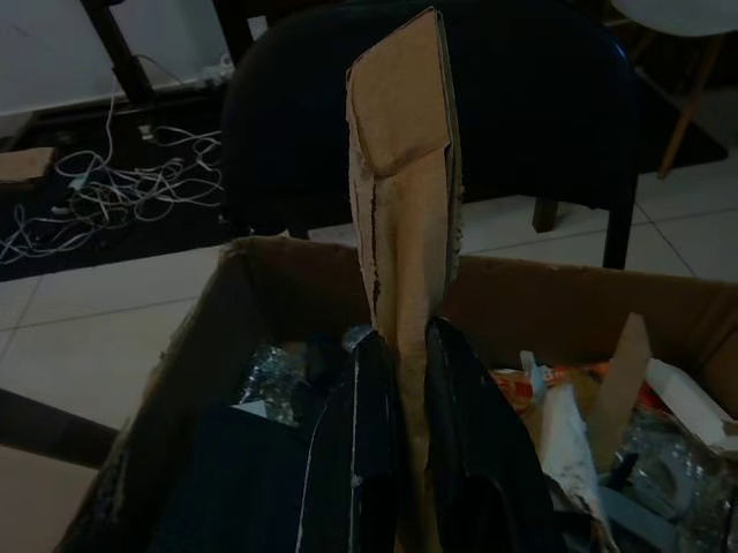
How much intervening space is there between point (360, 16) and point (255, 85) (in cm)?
12.6

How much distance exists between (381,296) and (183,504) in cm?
33.6

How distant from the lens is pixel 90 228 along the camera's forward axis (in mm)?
1411

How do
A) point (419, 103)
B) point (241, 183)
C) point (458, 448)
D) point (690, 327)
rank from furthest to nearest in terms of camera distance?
point (241, 183), point (690, 327), point (419, 103), point (458, 448)

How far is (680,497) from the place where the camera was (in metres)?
0.36

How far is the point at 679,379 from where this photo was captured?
409 millimetres

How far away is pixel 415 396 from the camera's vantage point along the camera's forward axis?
90mm

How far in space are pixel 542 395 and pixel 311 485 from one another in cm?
38.4

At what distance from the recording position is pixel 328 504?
66 millimetres

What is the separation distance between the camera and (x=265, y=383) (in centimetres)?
49.4

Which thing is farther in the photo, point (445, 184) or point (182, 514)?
point (182, 514)

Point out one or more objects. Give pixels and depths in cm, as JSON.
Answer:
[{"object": "cardboard strip", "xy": [405, 138], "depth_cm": 12.7}]

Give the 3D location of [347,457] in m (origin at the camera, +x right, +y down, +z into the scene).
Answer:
(-0.003, 0.027, 0.070)

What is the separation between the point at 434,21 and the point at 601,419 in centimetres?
36.3

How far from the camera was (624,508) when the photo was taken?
0.34m

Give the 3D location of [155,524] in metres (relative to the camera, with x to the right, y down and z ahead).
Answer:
(-0.169, 0.198, 0.381)

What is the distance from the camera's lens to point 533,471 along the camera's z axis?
6.9cm

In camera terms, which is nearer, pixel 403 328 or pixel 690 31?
pixel 403 328
